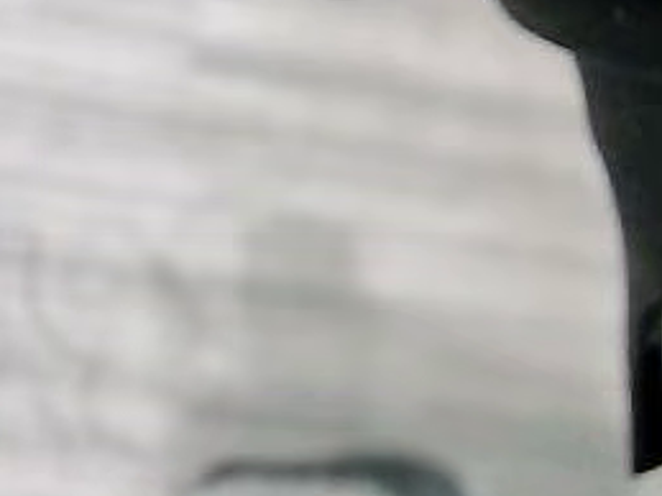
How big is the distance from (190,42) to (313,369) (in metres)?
0.28

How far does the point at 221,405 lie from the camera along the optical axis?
0.56 m

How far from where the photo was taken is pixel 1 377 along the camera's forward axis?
0.53 meters

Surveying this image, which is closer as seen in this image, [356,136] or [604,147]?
[604,147]

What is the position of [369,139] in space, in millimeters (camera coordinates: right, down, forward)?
(32, -90, 635)

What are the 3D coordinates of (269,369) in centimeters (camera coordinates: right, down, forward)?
(-4.4, 8.5, 57.7)

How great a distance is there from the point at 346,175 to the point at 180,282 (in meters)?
0.16

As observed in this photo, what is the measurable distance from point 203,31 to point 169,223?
165mm

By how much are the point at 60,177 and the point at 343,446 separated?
0.28 m

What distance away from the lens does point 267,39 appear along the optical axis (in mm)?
632

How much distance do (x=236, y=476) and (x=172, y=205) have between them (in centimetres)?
19.5

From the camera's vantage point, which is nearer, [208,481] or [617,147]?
[617,147]

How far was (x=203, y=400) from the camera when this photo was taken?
22.14 inches

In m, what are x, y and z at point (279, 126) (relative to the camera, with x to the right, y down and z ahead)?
(-0.040, -0.098, 0.619)

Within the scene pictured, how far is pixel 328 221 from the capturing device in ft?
2.01

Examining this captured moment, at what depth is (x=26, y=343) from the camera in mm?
541

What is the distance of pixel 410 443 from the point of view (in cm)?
58.9

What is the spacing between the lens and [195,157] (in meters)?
0.60

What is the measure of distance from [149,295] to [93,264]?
4.7 cm

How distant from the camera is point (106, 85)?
1.935 ft
